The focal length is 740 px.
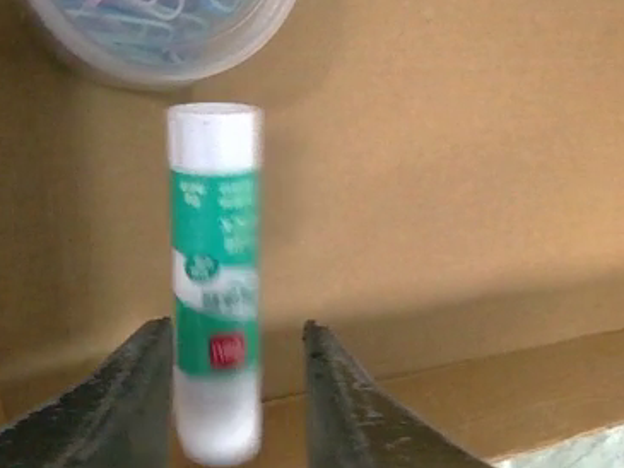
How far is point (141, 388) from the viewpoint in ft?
0.34

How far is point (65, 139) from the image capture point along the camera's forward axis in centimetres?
18.8

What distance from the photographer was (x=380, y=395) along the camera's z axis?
10.2 cm

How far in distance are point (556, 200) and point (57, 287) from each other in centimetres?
16.8

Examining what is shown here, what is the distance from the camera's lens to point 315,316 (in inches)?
8.87

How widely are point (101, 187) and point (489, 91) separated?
128 millimetres

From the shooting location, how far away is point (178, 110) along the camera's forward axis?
15.1cm

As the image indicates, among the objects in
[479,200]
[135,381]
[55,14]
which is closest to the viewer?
[135,381]

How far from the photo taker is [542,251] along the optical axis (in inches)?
10.22

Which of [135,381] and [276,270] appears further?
[276,270]

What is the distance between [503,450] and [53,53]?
6.05 inches

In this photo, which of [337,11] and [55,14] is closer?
[55,14]

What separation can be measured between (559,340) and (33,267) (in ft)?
0.59

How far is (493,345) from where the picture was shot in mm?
255

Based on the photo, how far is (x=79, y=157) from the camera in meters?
0.19

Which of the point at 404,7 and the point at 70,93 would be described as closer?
the point at 70,93

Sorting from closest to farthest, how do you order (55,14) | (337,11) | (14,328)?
1. (55,14)
2. (14,328)
3. (337,11)

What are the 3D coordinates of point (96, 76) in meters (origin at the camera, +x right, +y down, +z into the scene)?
(-0.056, -0.041, 0.190)

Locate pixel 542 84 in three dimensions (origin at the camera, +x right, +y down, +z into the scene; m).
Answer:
(0.077, -0.050, 0.252)

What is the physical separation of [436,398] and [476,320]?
0.125 feet

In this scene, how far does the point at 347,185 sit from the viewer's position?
8.86 inches

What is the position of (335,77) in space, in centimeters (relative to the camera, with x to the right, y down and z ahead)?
(0.7, -4.6, 22.0)

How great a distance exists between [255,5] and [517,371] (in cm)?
15.0
